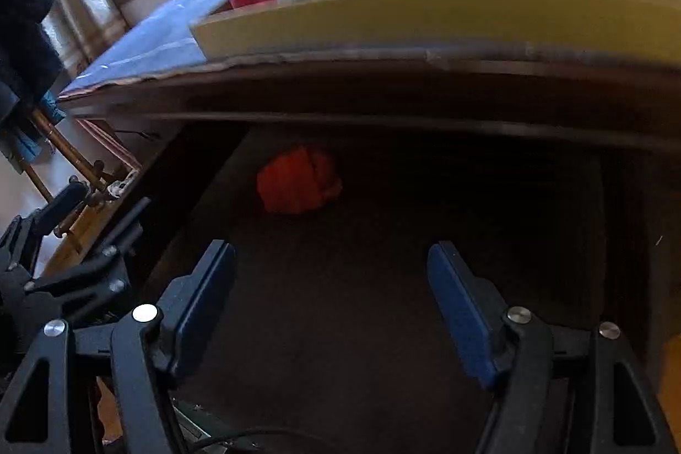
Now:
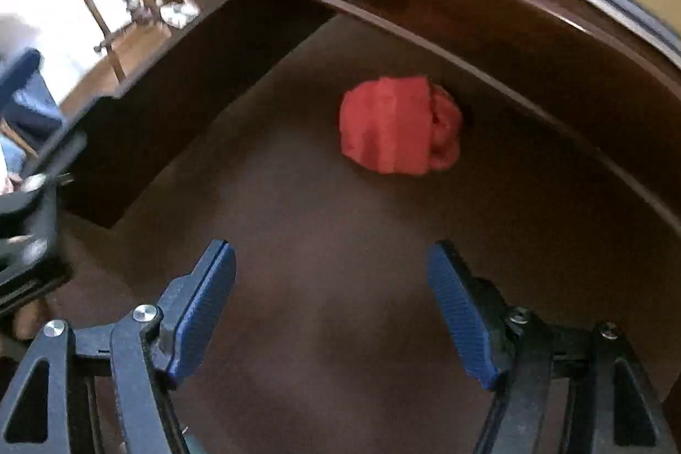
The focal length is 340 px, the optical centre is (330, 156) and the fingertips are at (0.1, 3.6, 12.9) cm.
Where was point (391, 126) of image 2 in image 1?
[290, 182]
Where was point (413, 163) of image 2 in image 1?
[312, 201]
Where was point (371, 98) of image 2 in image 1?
[273, 171]
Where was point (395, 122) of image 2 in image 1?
[292, 178]
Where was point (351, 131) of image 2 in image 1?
[268, 194]
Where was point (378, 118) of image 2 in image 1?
[280, 180]
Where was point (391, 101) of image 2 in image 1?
[286, 167]
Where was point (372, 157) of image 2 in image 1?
[285, 205]
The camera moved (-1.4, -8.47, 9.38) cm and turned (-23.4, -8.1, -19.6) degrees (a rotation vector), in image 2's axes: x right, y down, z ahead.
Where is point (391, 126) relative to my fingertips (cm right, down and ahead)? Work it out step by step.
In image 1: (290, 182)
Lens distortion: small
Corrected for the turn = (290, 182) rotated by (23.4, 8.1, 19.6) degrees = (355, 34)
Shift in y = 34 - 126 = -92 px
Pixels from centre = 34 - 156 = -122 px
Depth = (focal length * move down - pixels from centre * move ahead) / shift = (340 * (-8.47) - (-122) * 9.38) / (-92) = (-2879.8 - (-1144.36)) / (-92) = -1735.44 / (-92) = 18.9 cm
Right of the camera = (x - centre x) * depth / focal length = (391 - 330) * 18.9 / 340 = 3.4 cm
Down from the camera = (y - centre y) * depth / focal length = (126 - 156) * 18.9 / 340 = -1.7 cm
From the fingertips = (right, down, depth) - fingertips = (3.4, -1.7, 18.9) - (0.1, 3.6, 12.9) = (3.3, -5.3, 6.0) cm
Between the fingers? no
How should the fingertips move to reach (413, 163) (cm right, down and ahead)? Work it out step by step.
In image 1: (312, 201)
Lens distortion: small
Corrected for the turn = (312, 201) rotated by (23.4, 8.1, 19.6) degrees = (370, 61)
Shift in y = 61 - 163 = -102 px
Pixels from centre = 61 - 156 = -95 px
Depth = (focal length * move down - pixels from centre * move ahead) / shift = (340 * (-8.47) - (-95) * 9.38) / (-102) = (-2879.8 - (-891.1)) / (-102) = -1988.7 / (-102) = 19.5 cm
Right of the camera ~ 4.9 cm
Down from the camera ~ 0.5 cm
From the fingertips = (right, down, depth) - fingertips = (4.9, 0.5, 19.5) - (0.1, 3.6, 12.9) = (4.8, -3.1, 6.6) cm
Between the fingers? no
